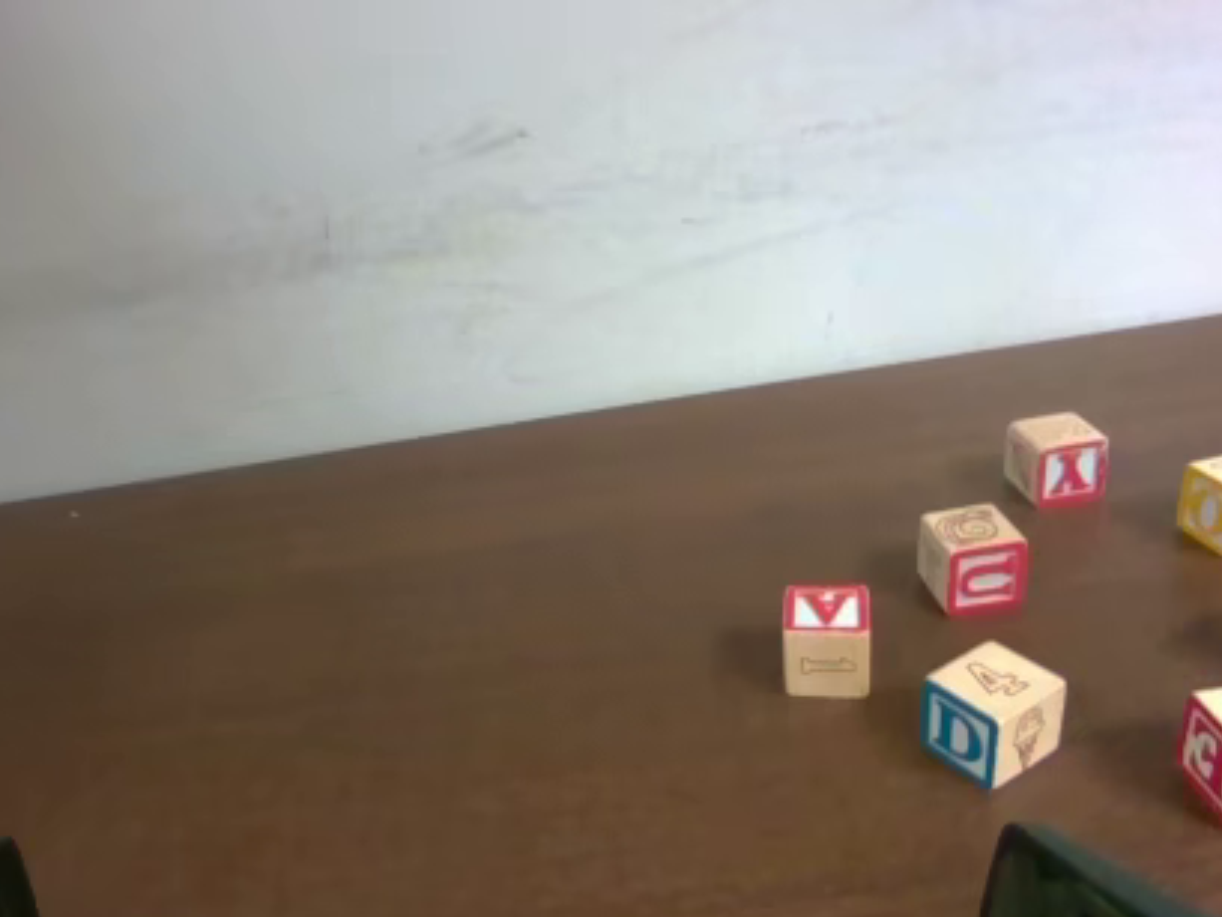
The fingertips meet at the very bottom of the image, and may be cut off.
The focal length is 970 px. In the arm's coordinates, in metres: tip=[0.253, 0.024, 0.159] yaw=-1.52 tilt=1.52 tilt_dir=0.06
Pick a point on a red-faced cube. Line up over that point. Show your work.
Red-faced cube: at (975, 554)
Going straight down, the gripper lands: below the image
Offset right in the image ≈ 0.156 m
Offset up in the image ≈ 0.256 m
Image right, in the arm's axes = (cos(yaw), sin(yaw)) = (cos(-1.52), sin(-1.52)) = (0.051, -0.999)
Image up, in the arm's axes = (-sin(yaw), cos(yaw)) = (0.999, 0.051)
Move = offset right · image right + offset up · image up = 0.156 · (0.051, -0.999) + 0.256 · (0.999, 0.051) = (0.264, -0.143) m
Goal = tip + move = (0.253, 0.024) + (0.264, -0.143) = (0.517, -0.119) m
Length of the move = √(0.264² + (-0.143)²) = 0.300 m
Lined up before the move (within 0.02 m)? 0.300 ≥ 0.02, so no
